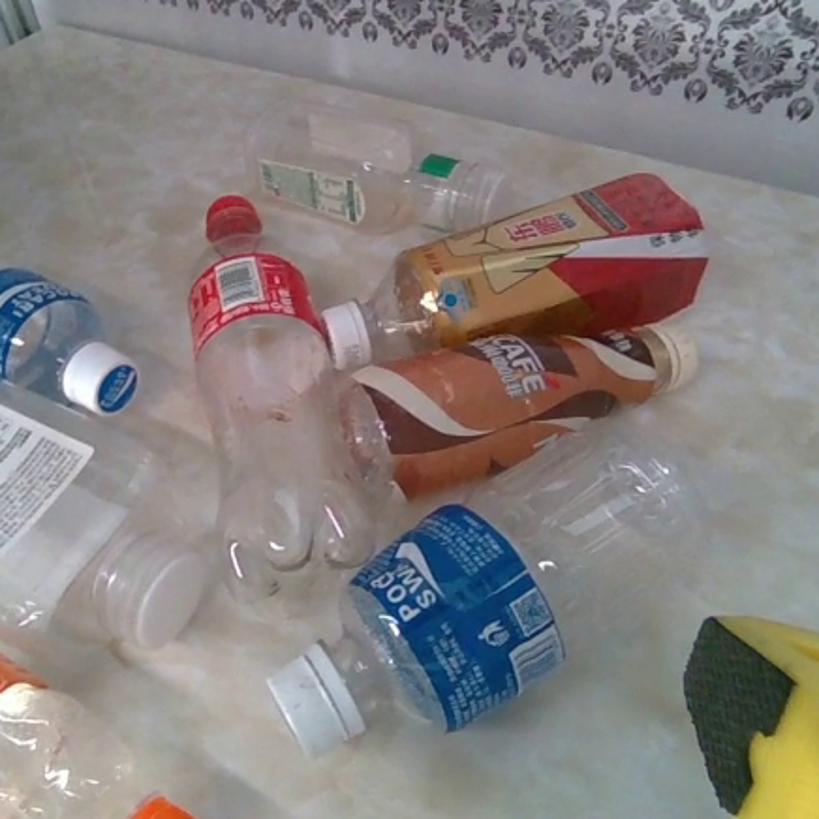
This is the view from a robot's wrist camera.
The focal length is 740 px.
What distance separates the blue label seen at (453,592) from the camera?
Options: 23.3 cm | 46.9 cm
23.3 cm
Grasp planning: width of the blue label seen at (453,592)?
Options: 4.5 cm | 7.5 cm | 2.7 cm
4.5 cm
